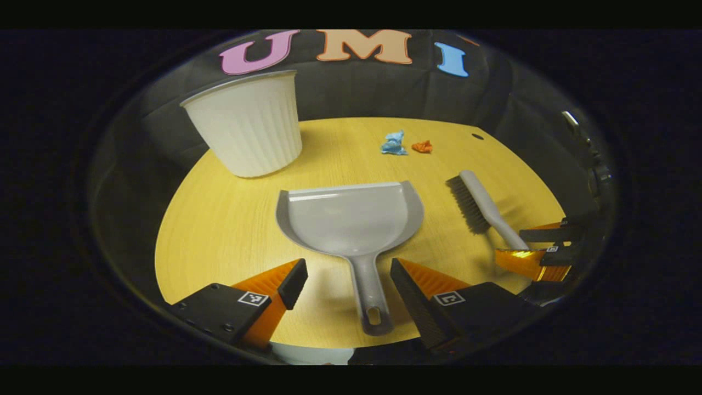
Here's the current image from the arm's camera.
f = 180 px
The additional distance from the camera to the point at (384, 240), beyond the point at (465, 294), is 0.16 m.
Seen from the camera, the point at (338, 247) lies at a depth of 0.22 m.
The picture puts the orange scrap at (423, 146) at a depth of 0.40 m.
